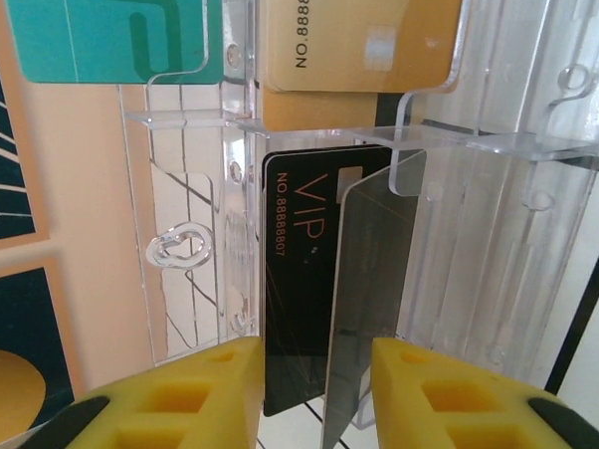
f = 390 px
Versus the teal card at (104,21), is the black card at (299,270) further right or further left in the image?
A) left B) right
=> B
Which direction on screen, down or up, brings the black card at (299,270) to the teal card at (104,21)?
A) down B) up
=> B
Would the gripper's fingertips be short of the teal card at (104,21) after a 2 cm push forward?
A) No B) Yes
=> B
